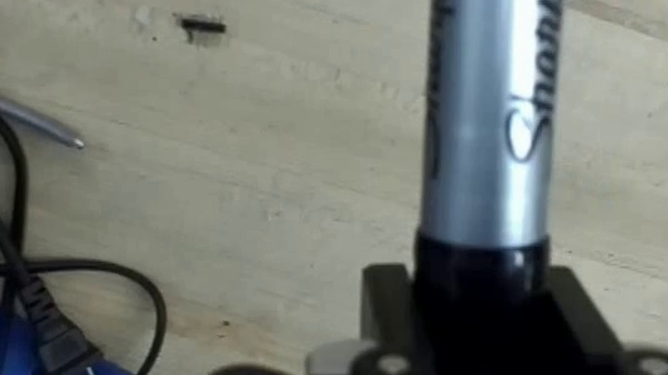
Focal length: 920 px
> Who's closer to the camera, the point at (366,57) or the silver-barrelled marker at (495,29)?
The silver-barrelled marker at (495,29)
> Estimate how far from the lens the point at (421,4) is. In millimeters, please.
317 mm
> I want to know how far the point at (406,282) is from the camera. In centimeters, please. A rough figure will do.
16 cm
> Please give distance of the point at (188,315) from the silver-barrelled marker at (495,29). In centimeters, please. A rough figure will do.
27 cm
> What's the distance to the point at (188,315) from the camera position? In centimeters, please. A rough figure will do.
38 cm
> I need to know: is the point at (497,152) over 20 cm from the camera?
Nope
